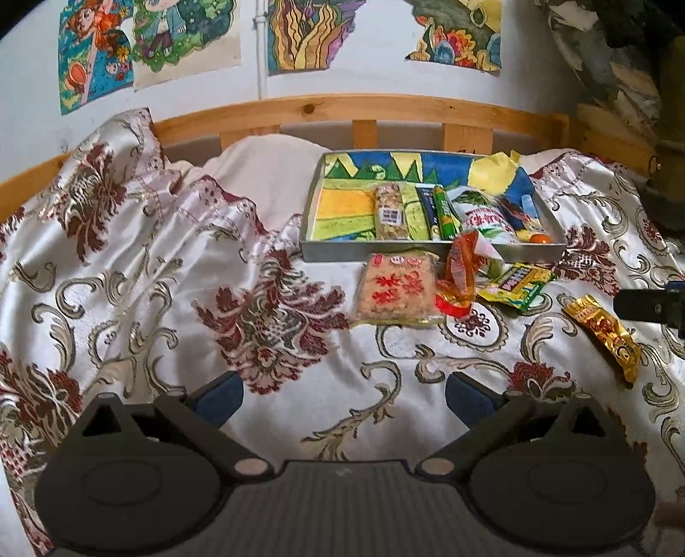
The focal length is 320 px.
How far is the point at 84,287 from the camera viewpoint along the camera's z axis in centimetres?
25.9

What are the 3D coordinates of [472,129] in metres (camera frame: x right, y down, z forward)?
(0.265, -0.353, 0.560)

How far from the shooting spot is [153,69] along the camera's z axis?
0.458 m

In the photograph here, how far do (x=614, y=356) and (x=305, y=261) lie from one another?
0.359m

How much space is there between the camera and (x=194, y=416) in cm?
8.3

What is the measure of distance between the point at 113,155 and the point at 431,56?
2.083 feet

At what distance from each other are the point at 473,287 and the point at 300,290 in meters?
0.182

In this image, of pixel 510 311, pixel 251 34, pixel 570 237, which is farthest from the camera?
pixel 251 34

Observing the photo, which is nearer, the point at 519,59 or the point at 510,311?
the point at 510,311

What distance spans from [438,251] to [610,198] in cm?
35.3

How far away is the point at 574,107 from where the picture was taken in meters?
0.565

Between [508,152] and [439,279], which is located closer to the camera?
[439,279]

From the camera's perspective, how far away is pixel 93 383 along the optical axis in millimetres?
192

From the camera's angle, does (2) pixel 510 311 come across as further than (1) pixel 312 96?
No

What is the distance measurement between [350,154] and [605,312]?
467mm

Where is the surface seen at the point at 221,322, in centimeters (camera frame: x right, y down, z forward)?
(-11.6, 2.3, 28.1)

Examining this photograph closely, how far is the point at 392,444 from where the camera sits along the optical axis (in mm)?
175

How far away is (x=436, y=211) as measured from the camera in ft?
1.377

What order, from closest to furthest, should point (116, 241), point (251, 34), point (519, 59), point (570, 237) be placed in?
point (116, 241)
point (570, 237)
point (251, 34)
point (519, 59)

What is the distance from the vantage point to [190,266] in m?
0.290

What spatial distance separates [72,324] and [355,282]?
30.4 cm

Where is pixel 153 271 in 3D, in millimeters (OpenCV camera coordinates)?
(-219, -31, 315)

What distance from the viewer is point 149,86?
478 mm
